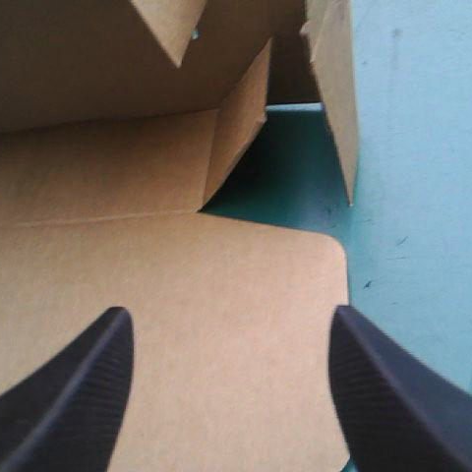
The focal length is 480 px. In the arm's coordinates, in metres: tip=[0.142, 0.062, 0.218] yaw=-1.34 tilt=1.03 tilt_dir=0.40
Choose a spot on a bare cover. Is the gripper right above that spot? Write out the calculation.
Bare cover: pixel (203, 315)
Where the gripper would land: (295, 448)
Error right in the image: about -0.047 m
Error up in the image: about 0.071 m
Image right, in the arm's axes = (cos(yaw), sin(yaw)) = (cos(-1.34), sin(-1.34)) = (0.229, -0.973)
Image up, in the arm's axes = (-sin(yaw), cos(yaw)) = (0.973, 0.229)
Move = error right * image right + error up * image up = -0.047 * (0.229, -0.973) + 0.071 * (0.973, 0.229) = (0.058, 0.062) m
Target = tip + move = (0.142, 0.062) + (0.058, 0.062) = (0.200, 0.124) m
Length of the move = sqrt(0.058^2 + 0.062^2) = 0.085 m
Lined up (within 0.02 m)? 0.085 >= 0.02, so no
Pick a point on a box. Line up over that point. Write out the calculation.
Box: pixel (105, 276)
Where the gripper would land: (295, 448)
Error right in the image: about -0.111 m
Error up in the image: about 0.103 m
Image right, in the arm's axes = (cos(yaw), sin(yaw)) = (cos(-1.34), sin(-1.34)) = (0.229, -0.973)
Image up, in the arm's axes = (-sin(yaw), cos(yaw)) = (0.973, 0.229)
Move = error right * image right + error up * image up = -0.111 * (0.229, -0.973) + 0.103 * (0.973, 0.229) = (0.075, 0.132) m
Target = tip + move = (0.142, 0.062) + (0.075, 0.132) = (0.217, 0.194) m
Length of the move = sqrt(0.075^2 + 0.132^2) = 0.152 m
Lined up to begin with (within 0.02 m)? 0.152 >= 0.02, so no
